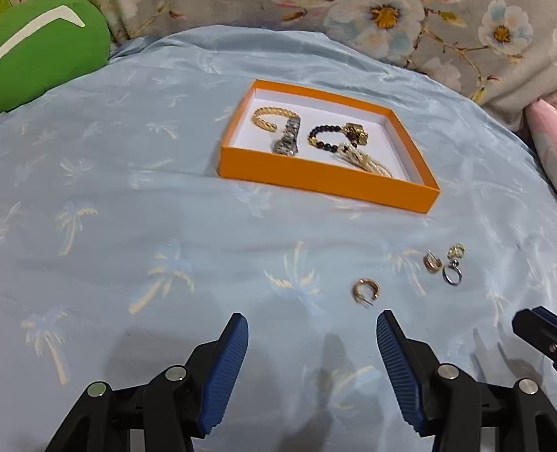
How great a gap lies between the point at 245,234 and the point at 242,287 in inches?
1.73

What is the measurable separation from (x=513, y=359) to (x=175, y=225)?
283 mm

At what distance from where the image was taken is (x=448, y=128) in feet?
1.53

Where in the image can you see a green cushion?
(31,51)

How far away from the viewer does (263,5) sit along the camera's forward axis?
1.579 ft

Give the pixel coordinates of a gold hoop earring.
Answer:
(365,291)

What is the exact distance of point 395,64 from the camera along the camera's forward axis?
583 millimetres

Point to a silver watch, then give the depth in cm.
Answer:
[288, 141], 28.9 cm

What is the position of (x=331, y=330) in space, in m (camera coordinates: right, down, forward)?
(0.031, 0.062, 0.161)

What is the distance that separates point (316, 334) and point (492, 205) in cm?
32.6

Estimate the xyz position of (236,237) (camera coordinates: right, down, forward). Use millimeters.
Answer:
(-30, 8, 201)

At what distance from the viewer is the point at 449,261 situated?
0.22 meters

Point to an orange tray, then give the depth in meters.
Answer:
[329, 184], 0.246 meters

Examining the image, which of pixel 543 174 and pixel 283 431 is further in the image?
pixel 543 174

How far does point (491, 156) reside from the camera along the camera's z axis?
1.504 ft

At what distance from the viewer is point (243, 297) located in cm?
16.8

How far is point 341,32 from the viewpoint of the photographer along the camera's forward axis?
52.8cm

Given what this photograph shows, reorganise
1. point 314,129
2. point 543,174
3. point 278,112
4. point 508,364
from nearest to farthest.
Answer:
1. point 508,364
2. point 314,129
3. point 278,112
4. point 543,174

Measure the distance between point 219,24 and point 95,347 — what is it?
640 mm

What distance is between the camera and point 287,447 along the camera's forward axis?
4.27 inches

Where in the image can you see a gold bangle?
(270, 117)

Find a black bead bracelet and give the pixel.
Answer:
(327, 138)

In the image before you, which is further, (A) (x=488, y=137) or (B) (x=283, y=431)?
(A) (x=488, y=137)
